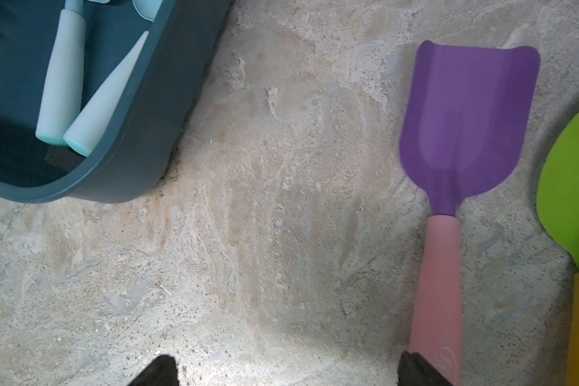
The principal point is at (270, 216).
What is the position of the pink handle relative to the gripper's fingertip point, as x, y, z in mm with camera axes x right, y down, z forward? (80, 0, 43)
